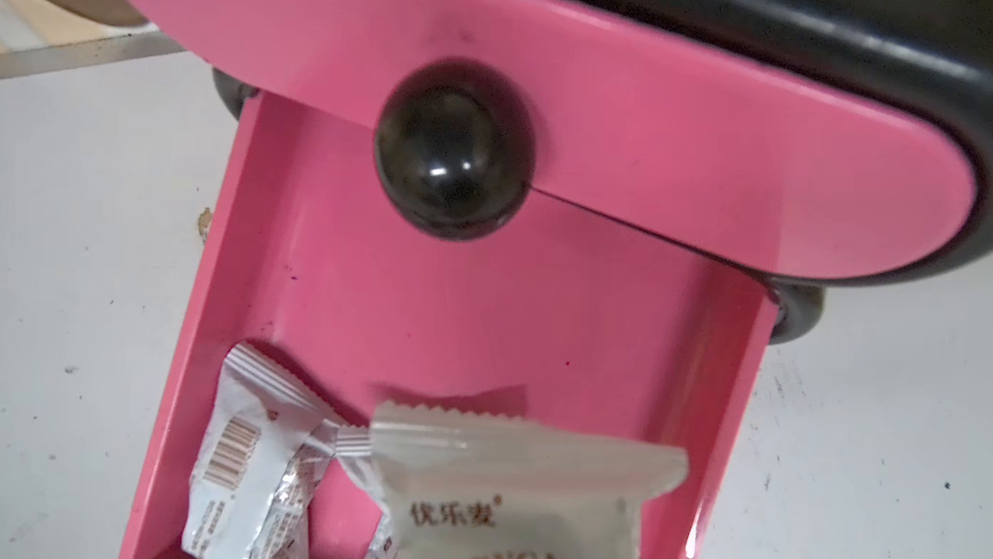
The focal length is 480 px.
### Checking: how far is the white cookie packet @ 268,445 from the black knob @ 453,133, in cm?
About 12.7cm

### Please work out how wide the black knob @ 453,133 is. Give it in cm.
About 2.8cm

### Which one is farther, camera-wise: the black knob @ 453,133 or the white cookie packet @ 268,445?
The white cookie packet

